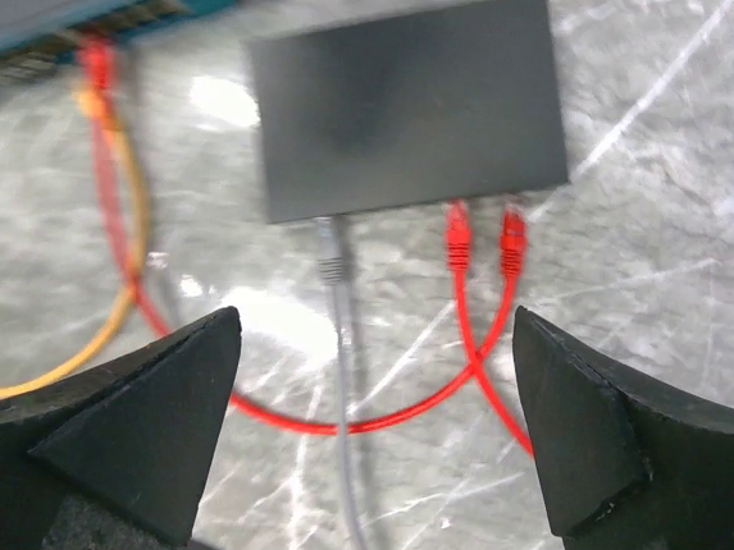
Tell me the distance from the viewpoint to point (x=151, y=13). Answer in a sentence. The camera is 28.3 centimeters from point (x=151, y=13).
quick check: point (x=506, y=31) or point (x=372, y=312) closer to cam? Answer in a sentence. That would be point (x=506, y=31).
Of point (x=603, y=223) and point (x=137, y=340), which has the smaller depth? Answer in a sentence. That's point (x=603, y=223).
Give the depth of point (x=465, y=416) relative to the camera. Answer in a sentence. I'd say 28.5 centimeters.
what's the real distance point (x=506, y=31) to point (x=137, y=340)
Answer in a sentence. The distance is about 27.8 centimeters.
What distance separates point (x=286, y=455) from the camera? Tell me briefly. Looks like 30.5 centimeters.
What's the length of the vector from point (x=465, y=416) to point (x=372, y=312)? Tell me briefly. Best guess: 7.9 centimeters.
